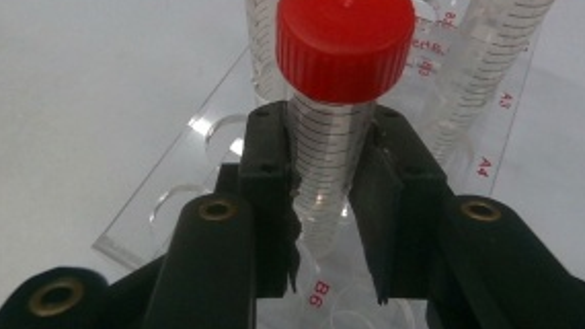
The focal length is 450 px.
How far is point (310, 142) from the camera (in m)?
0.078
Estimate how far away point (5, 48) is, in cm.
23.1
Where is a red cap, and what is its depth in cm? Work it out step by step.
Position in the image: (347, 13)
Edges: (278, 33), (411, 33)
Apparent size = 411 - 278 = 133 px
True size: about 1.6 cm
Depth = focal length * true size / apparent size = 450 * 1.6 / 133 = 5.4 cm
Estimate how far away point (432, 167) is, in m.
0.075
